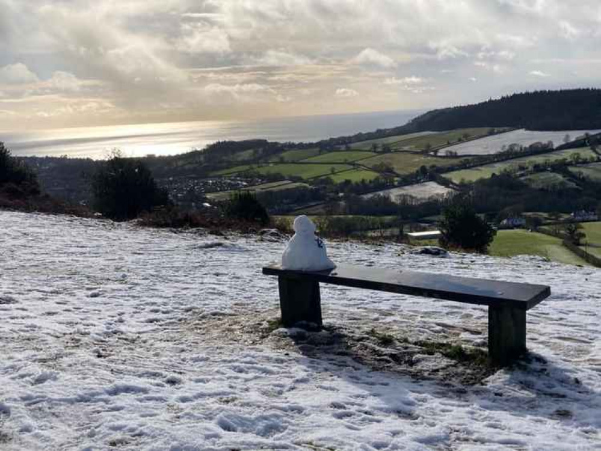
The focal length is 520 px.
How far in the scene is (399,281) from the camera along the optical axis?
19.7 feet

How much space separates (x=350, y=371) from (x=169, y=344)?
7.17 feet

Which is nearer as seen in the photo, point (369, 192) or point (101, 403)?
point (101, 403)

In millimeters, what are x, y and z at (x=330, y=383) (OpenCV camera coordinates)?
(294, 1547, 5051)

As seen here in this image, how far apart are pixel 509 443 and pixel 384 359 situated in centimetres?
197

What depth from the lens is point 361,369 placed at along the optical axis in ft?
18.1

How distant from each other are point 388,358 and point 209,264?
19.5 feet

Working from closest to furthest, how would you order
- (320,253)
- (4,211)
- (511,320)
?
(511,320) → (320,253) → (4,211)

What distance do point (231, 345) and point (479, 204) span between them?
64.0 m

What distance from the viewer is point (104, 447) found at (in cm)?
363

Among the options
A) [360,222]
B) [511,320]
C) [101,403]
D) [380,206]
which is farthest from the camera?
[380,206]

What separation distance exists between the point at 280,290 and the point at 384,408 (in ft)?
8.71

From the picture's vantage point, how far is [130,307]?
7.62 meters

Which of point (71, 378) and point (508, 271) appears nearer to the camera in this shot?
point (71, 378)

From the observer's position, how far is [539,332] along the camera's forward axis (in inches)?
263

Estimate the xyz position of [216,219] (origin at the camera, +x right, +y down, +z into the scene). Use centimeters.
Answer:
(-285, -22, 1766)

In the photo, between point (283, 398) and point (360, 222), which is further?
point (360, 222)

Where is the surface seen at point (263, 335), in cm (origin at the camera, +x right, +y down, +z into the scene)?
(-47, 140, 656)

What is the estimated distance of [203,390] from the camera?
15.5ft

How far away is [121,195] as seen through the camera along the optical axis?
23703mm

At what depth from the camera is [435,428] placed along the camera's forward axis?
164 inches

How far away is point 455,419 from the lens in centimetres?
435

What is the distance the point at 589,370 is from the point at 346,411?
9.06ft
